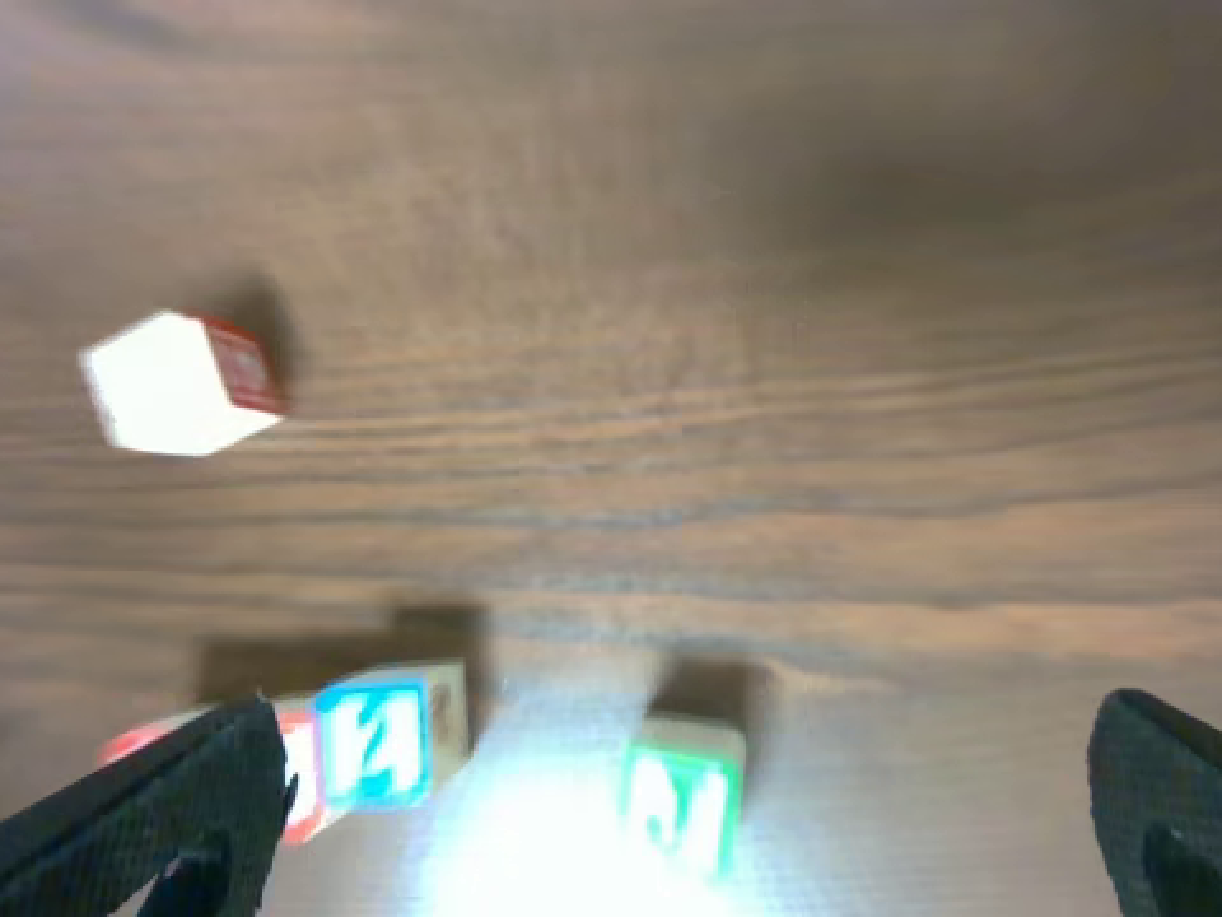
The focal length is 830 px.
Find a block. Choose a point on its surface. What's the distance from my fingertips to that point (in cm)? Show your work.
Where the fingertips would meet: at (672, 758), depth ≈ 9.5 cm
Block: at (182, 385), depth ≈ 23.0 cm
Ahead = object depth − fingertip depth = 23.0 − 9.5 = 13.5 cm
Right of the fingertips ≈ -13.8 cm
Down from the fingertips ≈ -5.4 cm
Distance = √(ahead² + right² + down²) = √(13.5² + (-13.8)² + (-5.4)²) = 20.0 cm
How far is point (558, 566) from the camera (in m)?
0.245
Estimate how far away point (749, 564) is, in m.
0.238
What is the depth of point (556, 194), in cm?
25.4
